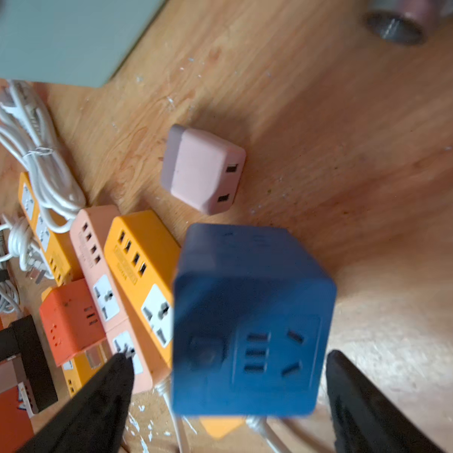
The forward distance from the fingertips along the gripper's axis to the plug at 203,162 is 0.083 m.
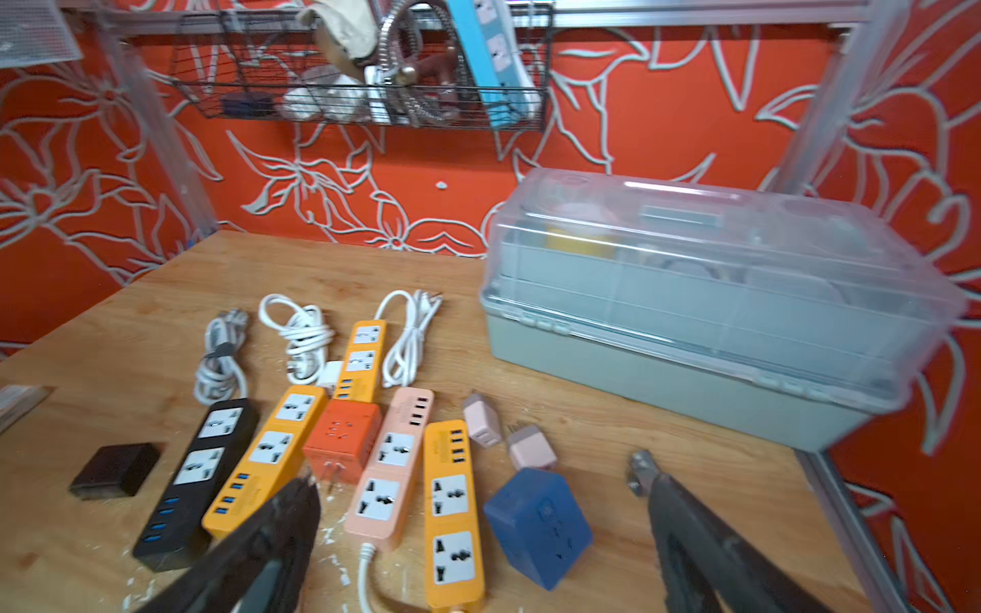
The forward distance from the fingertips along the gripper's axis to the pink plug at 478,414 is 0.236 m.
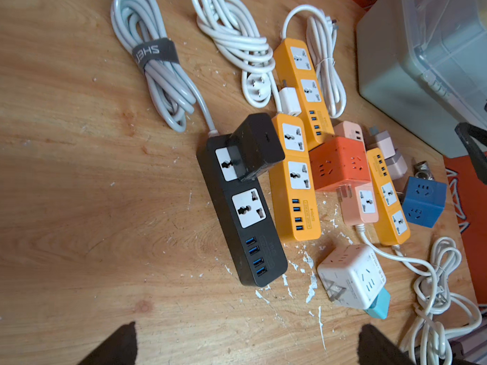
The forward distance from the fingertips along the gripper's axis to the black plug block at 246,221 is 0.152 m.
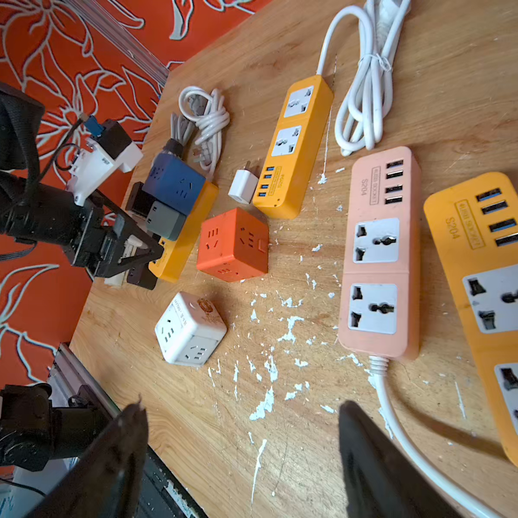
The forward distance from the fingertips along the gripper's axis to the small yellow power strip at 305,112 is 0.303 m.
